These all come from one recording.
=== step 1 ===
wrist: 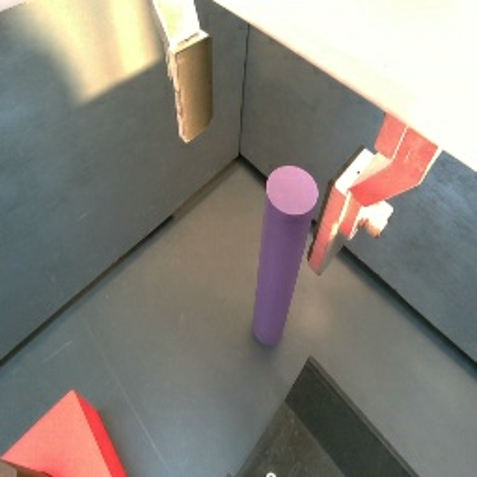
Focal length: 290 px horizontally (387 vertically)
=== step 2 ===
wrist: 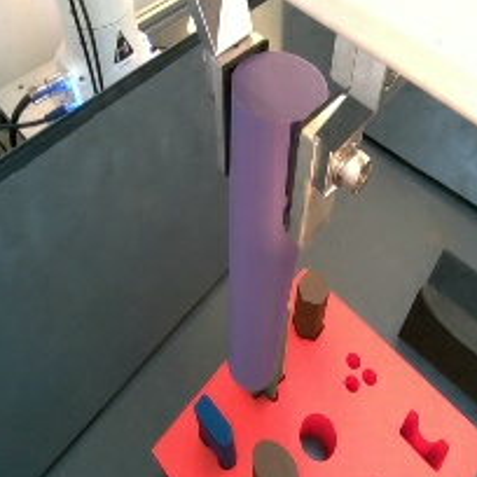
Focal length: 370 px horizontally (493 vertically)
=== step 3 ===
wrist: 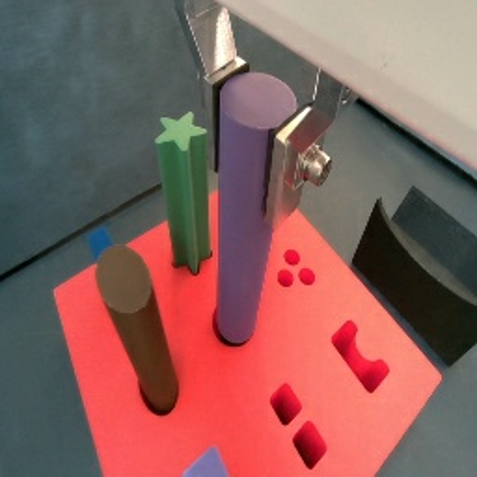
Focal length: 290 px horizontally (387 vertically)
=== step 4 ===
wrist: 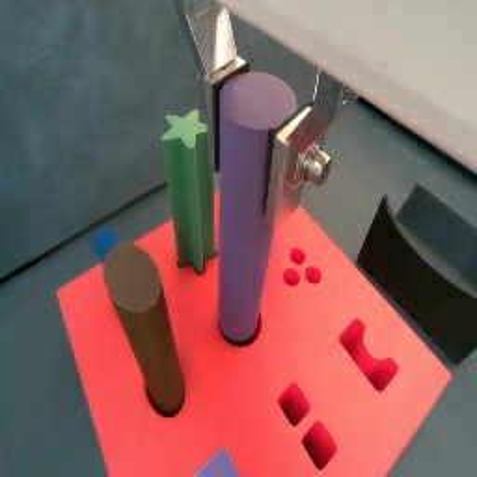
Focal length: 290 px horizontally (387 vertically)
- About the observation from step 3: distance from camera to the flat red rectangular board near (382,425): 20.4 centimetres
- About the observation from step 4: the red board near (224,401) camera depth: 20.7 centimetres
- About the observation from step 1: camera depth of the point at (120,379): 27.6 centimetres
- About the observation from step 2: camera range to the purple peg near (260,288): 17.4 centimetres
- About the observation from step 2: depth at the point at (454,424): 34.4 centimetres
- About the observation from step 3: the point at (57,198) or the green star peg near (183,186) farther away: the point at (57,198)
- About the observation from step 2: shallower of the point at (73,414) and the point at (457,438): the point at (457,438)
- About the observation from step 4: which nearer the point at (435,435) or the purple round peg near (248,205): the purple round peg near (248,205)
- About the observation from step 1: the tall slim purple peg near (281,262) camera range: 20.1 centimetres
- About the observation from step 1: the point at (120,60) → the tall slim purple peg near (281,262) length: 25.4 centimetres
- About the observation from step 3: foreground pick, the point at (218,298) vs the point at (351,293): the point at (218,298)
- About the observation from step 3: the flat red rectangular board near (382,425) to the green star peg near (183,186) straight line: 19.0 centimetres
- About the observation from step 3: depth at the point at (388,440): 19.9 centimetres
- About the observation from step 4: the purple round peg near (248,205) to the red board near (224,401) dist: 12.2 centimetres
